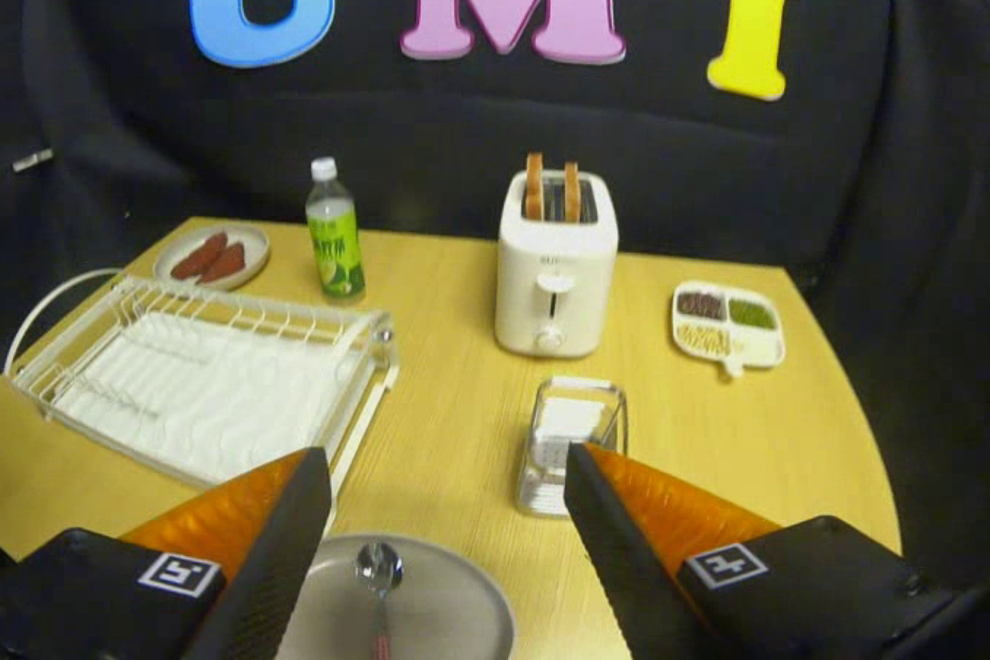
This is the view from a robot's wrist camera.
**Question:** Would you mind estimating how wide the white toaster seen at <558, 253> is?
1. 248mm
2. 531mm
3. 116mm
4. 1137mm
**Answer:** 3

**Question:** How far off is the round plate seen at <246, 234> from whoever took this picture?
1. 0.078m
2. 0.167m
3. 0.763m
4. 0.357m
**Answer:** 3

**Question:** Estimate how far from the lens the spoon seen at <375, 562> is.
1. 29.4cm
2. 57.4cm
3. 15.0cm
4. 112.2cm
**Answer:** 1

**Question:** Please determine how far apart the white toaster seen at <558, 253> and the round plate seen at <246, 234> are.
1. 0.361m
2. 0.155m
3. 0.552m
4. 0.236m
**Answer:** 3

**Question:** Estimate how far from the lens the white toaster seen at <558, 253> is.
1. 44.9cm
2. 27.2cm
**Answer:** 1

